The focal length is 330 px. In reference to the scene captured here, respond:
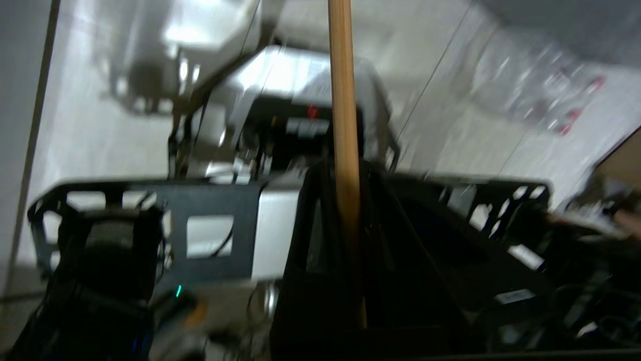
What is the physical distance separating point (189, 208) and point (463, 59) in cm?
103.0

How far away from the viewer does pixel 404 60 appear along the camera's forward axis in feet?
3.308

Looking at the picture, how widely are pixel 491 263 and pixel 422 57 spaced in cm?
86.3

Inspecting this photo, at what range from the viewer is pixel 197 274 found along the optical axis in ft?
1.377

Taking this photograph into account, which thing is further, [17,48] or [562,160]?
[562,160]

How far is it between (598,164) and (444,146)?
3.106 feet

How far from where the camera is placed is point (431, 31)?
991 millimetres

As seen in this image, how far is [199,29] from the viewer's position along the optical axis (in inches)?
30.78

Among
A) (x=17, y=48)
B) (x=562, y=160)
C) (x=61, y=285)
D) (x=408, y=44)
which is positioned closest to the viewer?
(x=61, y=285)

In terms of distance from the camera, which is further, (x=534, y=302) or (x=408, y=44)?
(x=408, y=44)

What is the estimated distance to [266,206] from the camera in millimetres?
403

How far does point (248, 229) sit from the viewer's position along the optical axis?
0.415m

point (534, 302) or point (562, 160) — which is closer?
point (534, 302)

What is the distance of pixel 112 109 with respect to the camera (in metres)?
0.806

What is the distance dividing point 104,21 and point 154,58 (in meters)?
0.118

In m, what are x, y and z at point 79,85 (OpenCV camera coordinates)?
(-0.560, -0.233, 0.762)

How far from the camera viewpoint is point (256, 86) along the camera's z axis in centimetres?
65.4

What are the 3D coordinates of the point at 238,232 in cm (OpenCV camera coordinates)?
(-10.1, 5.9, 41.2)

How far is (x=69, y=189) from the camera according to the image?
339 mm

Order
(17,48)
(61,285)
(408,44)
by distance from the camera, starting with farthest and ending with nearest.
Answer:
(408,44) → (17,48) → (61,285)

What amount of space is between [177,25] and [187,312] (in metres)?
0.908

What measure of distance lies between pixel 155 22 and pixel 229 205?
0.597m

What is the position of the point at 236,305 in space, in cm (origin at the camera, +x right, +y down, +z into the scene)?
(-30.0, 44.2, 120.0)
